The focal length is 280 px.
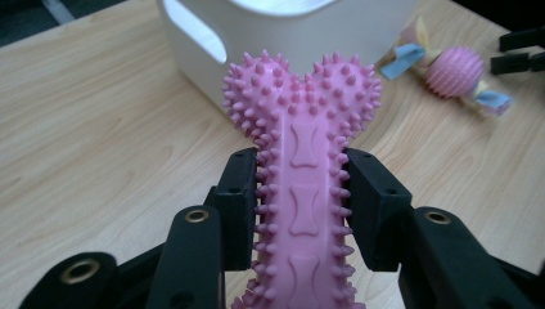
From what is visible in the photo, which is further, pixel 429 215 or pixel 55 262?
pixel 55 262

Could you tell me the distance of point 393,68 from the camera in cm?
35.4

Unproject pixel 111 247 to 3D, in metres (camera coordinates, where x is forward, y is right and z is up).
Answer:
(0.226, -0.132, -0.076)

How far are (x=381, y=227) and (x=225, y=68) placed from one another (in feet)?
0.615

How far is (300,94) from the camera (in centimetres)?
8.8

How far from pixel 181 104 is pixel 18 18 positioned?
4.941 ft

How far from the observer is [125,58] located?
1.084 feet

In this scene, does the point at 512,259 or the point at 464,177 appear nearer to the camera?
the point at 512,259

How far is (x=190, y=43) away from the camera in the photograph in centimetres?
24.2

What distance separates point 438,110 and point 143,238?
0.353 m

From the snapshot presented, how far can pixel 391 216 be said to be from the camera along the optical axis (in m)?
0.070

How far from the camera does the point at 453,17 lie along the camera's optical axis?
1.452 ft

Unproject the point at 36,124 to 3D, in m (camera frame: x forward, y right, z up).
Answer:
(0.274, -0.234, 0.030)

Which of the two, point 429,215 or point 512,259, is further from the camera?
point 512,259

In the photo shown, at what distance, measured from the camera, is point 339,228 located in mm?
74

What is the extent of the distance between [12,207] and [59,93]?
0.418 ft

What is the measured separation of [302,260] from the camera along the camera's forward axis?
70 mm

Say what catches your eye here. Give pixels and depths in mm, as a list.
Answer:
- bone toy (302, 193): 76 mm
- white bin (289, 39): 172 mm
